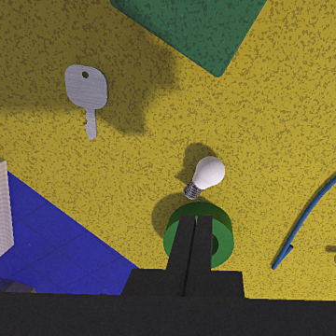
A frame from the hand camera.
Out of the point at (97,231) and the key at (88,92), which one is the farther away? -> point at (97,231)
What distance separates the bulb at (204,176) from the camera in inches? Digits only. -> 5.7
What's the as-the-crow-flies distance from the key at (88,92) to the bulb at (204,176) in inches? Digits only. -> 3.7
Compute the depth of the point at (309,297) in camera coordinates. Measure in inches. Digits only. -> 7.9
